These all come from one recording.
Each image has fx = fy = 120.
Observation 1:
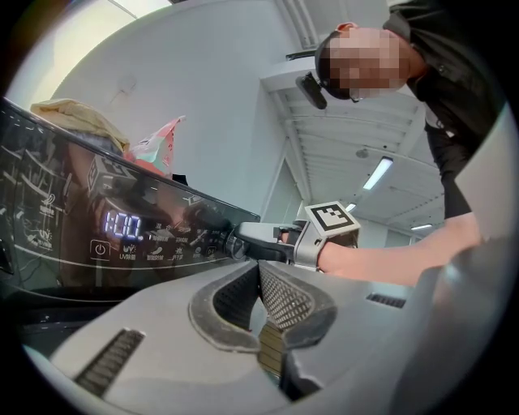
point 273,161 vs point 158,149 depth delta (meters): 1.61
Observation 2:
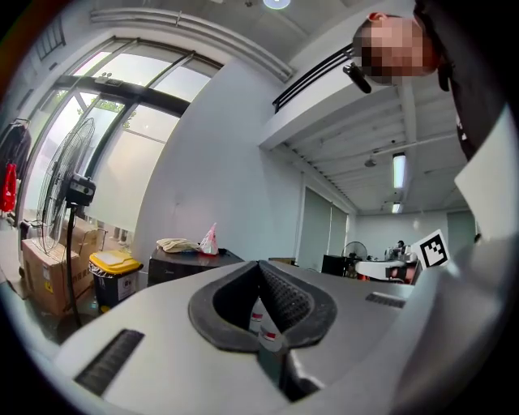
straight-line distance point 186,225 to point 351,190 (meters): 3.95
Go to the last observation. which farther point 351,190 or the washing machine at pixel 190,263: point 351,190
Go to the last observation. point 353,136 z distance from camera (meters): 1.40
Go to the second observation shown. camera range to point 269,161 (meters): 1.92
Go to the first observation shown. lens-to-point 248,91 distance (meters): 1.02
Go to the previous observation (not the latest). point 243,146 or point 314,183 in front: point 243,146
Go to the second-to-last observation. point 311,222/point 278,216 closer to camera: point 311,222
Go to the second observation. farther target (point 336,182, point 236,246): point 336,182
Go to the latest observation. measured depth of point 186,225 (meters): 1.19
